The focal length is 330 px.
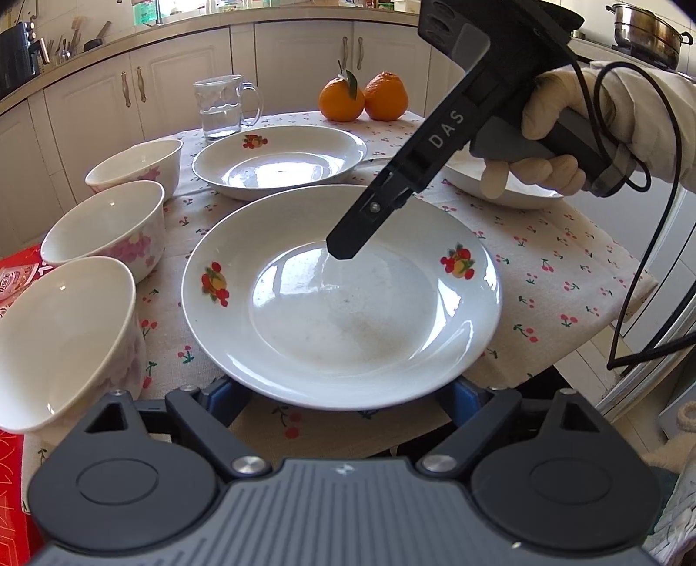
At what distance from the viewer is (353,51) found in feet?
3.309

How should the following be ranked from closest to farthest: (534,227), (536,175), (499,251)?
1. (536,175)
2. (499,251)
3. (534,227)

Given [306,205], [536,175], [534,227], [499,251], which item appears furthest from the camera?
[534,227]

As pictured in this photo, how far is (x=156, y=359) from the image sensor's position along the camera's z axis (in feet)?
0.532

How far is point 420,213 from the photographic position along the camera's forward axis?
207 millimetres

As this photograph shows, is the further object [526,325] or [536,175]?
[526,325]

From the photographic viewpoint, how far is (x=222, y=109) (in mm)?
400

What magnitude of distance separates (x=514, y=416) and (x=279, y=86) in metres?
1.277

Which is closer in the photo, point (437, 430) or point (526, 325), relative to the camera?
point (437, 430)

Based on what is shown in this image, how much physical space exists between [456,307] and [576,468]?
12.7 cm

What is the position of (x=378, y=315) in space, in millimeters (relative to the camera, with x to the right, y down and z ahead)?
(18, 12, 175)

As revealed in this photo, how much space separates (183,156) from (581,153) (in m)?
0.462

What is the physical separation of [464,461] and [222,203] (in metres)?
0.292

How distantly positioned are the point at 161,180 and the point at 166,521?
0.295 metres

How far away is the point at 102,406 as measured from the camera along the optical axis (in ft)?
0.238

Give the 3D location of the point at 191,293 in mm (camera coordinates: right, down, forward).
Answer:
(-77, 0, 150)

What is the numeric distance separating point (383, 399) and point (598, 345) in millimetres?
1090

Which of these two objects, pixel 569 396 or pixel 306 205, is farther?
pixel 306 205

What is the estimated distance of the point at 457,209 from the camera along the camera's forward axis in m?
0.291

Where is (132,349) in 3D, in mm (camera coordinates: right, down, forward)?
(-95, 25, 121)

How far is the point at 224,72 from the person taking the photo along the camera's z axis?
2.968 feet

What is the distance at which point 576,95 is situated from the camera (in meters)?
0.129

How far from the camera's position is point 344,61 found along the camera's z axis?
1.033 m
